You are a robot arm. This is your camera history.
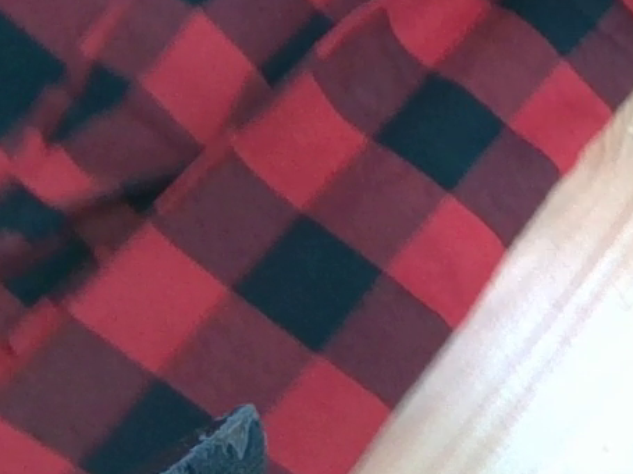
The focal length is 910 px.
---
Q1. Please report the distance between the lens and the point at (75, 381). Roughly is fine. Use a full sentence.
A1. Along the camera's viewing axis, the point at (75, 381) is 324 millimetres out.

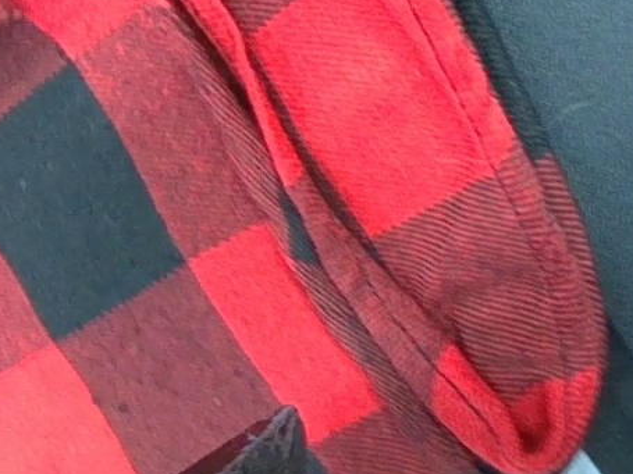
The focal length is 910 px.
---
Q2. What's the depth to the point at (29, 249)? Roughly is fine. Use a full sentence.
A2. From the viewpoint of this photo, the point at (29, 249) is 191 millimetres away.

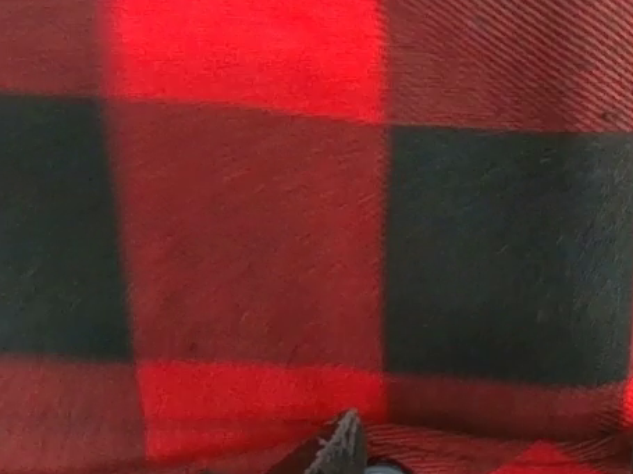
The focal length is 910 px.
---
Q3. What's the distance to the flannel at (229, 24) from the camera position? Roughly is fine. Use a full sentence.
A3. The estimated depth of the flannel at (229, 24) from the camera is 147 millimetres.

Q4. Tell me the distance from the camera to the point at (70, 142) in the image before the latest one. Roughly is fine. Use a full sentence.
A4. The point at (70, 142) in the image before the latest one sits 179 millimetres from the camera.

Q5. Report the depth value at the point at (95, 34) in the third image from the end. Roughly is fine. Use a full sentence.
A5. Seen from the camera, the point at (95, 34) in the third image from the end lies at a depth of 365 millimetres.

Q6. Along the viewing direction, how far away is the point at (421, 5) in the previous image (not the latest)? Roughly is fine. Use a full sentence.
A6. The depth of the point at (421, 5) in the previous image (not the latest) is 145 millimetres.

